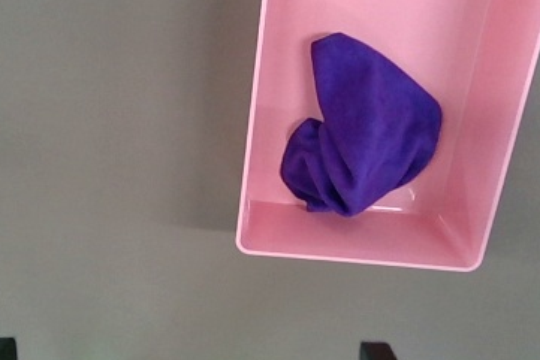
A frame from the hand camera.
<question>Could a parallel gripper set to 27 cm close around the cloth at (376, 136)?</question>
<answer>yes</answer>
